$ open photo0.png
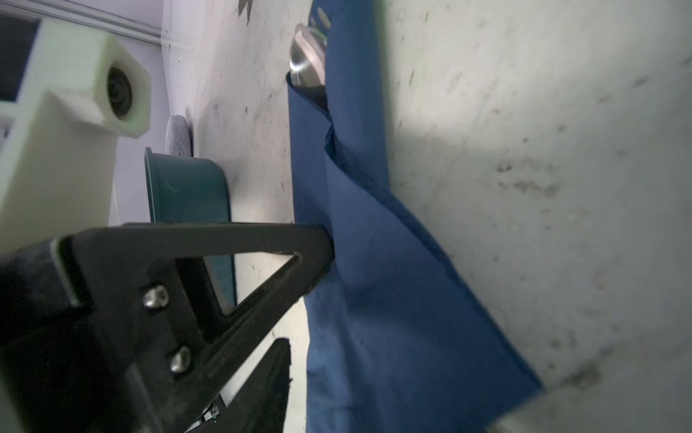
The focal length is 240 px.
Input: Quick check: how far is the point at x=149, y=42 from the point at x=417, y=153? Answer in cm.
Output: 81 cm
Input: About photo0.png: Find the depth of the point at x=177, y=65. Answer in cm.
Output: 44 cm
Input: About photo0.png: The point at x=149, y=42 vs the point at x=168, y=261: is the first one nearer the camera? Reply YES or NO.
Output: NO
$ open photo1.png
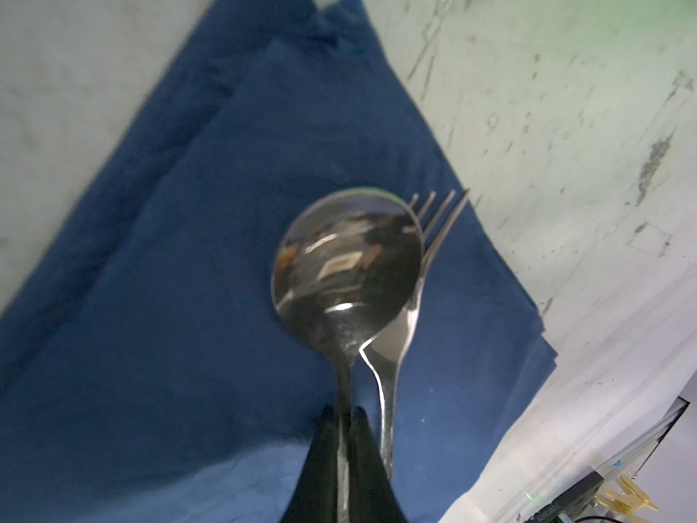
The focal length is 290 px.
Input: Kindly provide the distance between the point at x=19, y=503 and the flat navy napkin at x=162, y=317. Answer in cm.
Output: 5 cm
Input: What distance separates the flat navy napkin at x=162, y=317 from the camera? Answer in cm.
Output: 6 cm
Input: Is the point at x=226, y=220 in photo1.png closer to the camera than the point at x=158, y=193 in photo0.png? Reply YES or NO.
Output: YES
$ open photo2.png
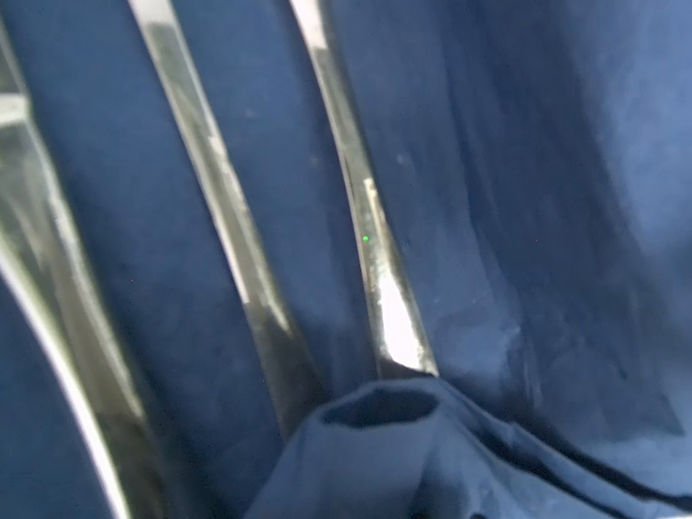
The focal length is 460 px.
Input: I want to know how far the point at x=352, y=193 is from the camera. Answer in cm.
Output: 8 cm
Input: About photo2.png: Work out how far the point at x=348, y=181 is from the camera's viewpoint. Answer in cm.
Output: 8 cm
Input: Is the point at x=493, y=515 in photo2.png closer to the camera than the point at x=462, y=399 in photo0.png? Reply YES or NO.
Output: NO
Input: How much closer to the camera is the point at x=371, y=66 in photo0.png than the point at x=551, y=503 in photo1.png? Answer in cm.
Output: 24 cm
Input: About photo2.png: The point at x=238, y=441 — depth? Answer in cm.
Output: 8 cm
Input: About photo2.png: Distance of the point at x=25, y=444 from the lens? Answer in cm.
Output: 7 cm
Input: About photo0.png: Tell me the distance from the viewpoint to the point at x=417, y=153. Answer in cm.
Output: 8 cm
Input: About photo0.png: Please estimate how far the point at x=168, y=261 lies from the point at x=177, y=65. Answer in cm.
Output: 50 cm
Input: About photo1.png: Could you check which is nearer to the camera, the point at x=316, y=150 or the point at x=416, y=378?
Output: The point at x=316, y=150
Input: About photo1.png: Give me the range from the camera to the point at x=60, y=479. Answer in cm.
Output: 7 cm
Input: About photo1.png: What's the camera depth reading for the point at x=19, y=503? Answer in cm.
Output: 6 cm
